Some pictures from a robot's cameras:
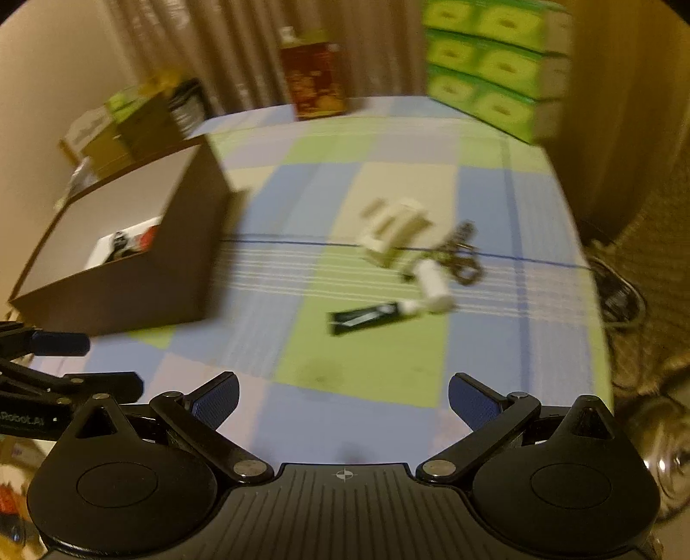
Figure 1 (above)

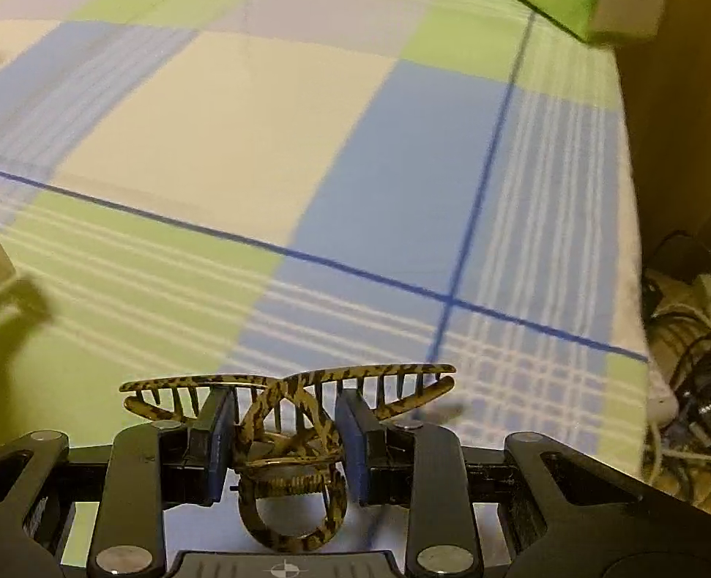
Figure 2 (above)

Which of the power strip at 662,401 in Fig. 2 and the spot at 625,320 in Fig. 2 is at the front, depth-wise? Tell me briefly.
The spot at 625,320 in Fig. 2 is nearer the lens.
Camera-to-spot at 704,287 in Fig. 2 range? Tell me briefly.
It's roughly 62.2 centimeters from the lens.
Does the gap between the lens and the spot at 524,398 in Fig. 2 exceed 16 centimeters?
yes
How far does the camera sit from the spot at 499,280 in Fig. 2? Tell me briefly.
The spot at 499,280 in Fig. 2 sits about 23.5 centimeters away.
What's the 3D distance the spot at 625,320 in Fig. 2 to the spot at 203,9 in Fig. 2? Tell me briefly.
It comes to 36.9 centimeters.
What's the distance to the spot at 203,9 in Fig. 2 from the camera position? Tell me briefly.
Around 37.9 centimeters.
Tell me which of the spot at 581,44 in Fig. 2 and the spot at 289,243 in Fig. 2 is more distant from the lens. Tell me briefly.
That would be the spot at 581,44 in Fig. 2.
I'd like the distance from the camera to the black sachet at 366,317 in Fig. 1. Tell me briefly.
Looks like 29.9 centimeters.
